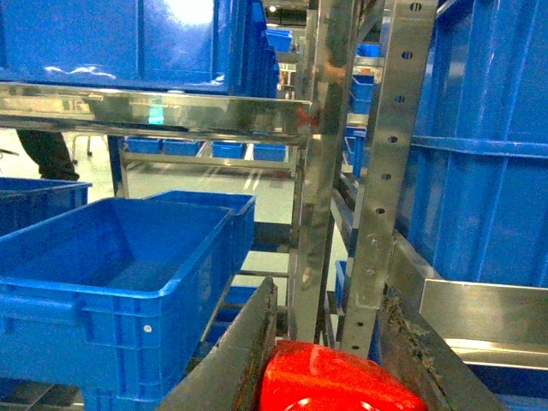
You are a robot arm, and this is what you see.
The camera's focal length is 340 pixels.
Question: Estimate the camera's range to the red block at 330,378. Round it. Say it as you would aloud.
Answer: Seven centimetres.

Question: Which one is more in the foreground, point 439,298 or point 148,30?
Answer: Point 439,298.

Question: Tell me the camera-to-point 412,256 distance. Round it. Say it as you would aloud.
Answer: Forty-four centimetres.

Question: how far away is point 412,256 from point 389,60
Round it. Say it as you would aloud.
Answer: Twenty-four centimetres.

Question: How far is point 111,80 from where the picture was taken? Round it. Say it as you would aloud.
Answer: Forty-seven centimetres.

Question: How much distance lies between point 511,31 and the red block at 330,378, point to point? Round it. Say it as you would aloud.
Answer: Forty centimetres.

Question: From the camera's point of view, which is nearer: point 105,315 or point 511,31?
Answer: Point 511,31.

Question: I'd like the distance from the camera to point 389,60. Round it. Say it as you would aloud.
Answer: Forty-one centimetres.

